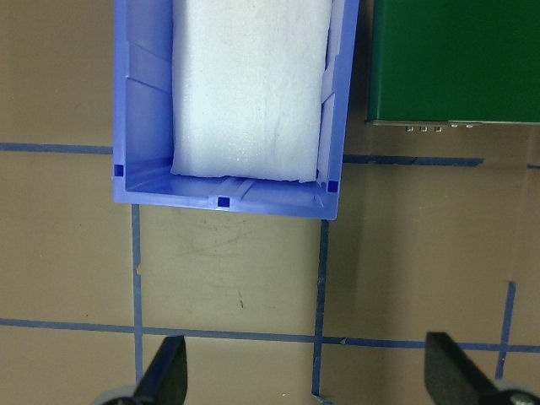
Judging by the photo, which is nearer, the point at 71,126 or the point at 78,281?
the point at 71,126

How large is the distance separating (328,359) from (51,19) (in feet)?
1.785

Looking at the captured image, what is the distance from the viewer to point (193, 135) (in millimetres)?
444

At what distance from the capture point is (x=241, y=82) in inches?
17.05

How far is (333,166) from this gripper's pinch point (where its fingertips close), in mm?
204

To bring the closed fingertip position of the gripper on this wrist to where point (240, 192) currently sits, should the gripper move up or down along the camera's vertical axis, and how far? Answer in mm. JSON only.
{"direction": "up", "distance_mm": 68}

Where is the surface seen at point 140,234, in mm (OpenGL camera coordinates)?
(-169, -39, -501)

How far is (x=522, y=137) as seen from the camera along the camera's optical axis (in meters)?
0.461

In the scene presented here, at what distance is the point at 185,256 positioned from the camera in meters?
0.503

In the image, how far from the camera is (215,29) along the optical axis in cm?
42.5

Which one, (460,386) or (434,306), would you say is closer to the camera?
(460,386)

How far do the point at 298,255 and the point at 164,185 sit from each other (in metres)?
0.193

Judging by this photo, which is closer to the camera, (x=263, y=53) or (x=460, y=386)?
(x=460, y=386)

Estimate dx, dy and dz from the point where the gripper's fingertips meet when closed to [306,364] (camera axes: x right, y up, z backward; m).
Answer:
(0.033, -0.157, -0.361)

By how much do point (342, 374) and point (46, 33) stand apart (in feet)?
1.852

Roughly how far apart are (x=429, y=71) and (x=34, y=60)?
0.452m

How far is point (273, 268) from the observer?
0.501m

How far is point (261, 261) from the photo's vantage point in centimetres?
50.0

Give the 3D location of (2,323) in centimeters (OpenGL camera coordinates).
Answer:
(-36.8, -16.3, -53.0)

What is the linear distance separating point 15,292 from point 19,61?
0.977 feet

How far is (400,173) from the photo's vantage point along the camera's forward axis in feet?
1.556

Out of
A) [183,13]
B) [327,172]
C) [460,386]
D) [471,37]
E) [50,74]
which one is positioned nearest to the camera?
[460,386]

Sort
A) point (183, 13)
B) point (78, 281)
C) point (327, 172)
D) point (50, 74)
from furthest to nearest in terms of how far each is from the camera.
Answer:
point (78, 281)
point (50, 74)
point (183, 13)
point (327, 172)

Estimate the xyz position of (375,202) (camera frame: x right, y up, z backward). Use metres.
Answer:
(0.126, 0.001, -0.481)

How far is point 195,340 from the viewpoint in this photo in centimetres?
52.2

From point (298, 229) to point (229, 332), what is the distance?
6.51 inches

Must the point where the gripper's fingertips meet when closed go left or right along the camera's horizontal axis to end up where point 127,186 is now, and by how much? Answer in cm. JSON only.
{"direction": "left", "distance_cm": 14.2}
